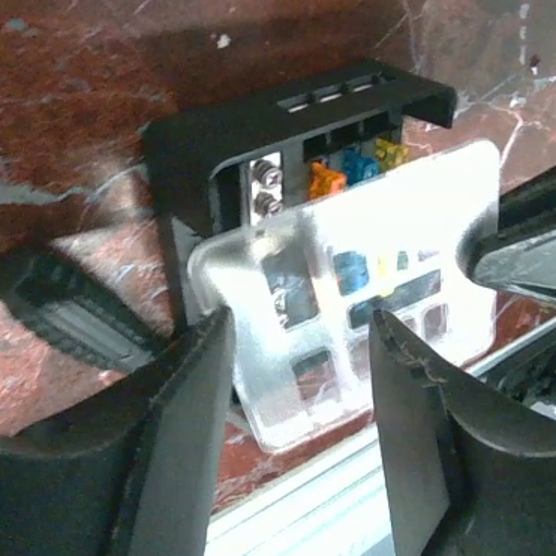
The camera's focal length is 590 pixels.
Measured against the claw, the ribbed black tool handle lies left.
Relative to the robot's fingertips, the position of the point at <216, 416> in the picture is lower.
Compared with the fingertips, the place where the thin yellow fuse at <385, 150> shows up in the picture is higher.
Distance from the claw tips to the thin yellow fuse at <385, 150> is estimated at 0.06 m.
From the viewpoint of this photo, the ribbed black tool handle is 0.14 m away.
